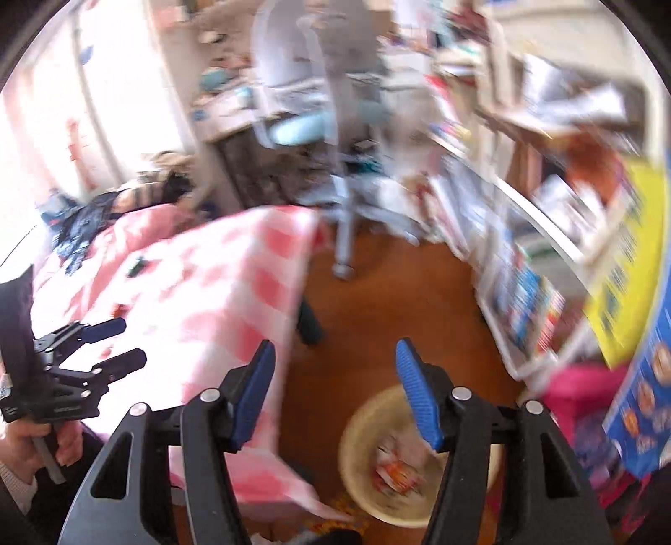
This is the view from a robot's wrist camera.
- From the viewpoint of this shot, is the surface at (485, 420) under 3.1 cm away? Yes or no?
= No.
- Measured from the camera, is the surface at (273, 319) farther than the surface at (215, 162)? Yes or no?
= No.
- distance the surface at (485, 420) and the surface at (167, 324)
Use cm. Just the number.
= 38.2
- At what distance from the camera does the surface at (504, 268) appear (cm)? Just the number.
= 50.2
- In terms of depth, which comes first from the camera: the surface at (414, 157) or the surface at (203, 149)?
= surface at (414, 157)
